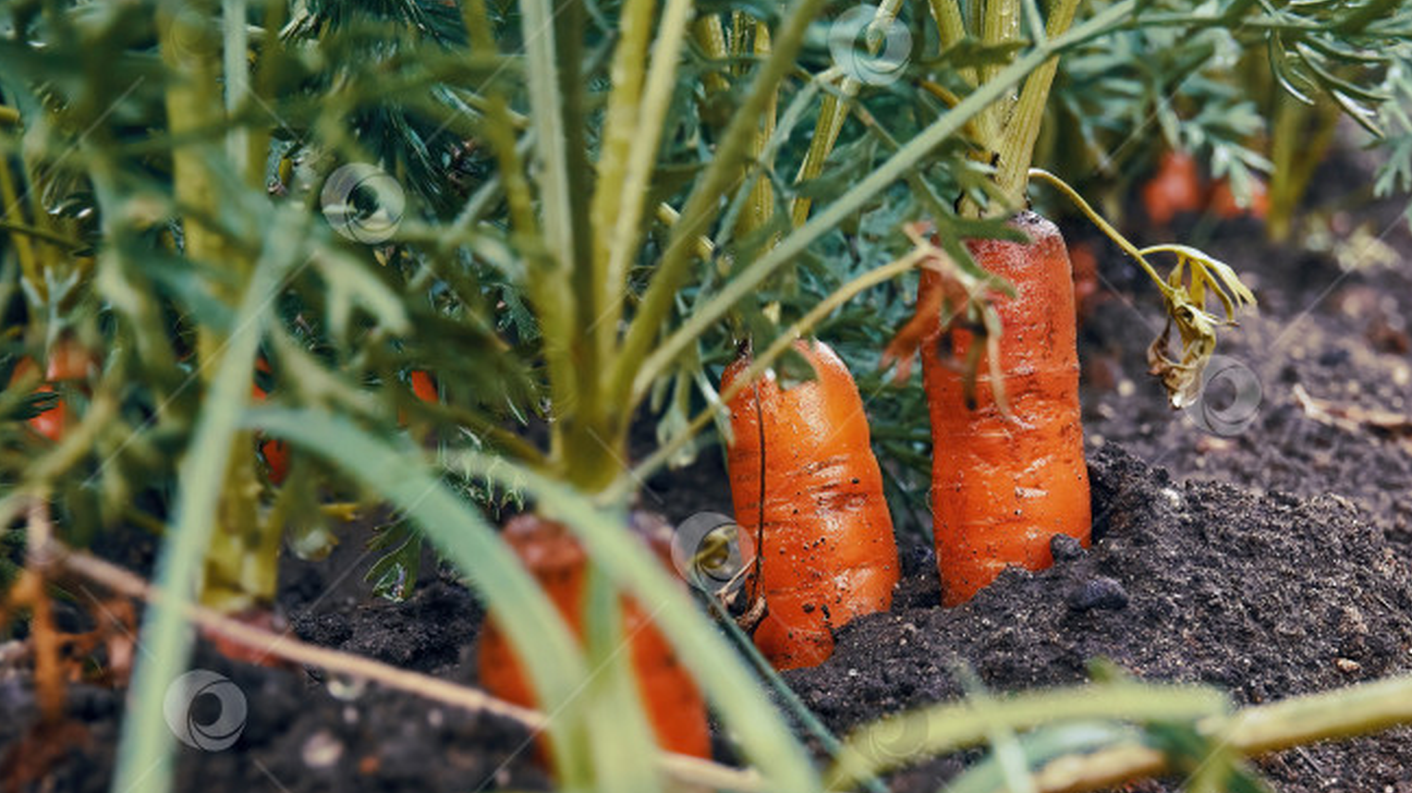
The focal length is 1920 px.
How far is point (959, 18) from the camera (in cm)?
43.6
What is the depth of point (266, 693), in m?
0.32
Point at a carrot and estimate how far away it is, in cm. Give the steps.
Pixel: (1020, 443)
Edge pixels: (977, 591), (1029, 212)
Apparent size = √((1029 − 977)² + (591 − 212)²) = 383 px
True size ≈ 8.8 cm
Distance = focal length × true size / apparent size = 1920 × 8.8 / 383 = 44.1 cm
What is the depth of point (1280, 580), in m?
0.44
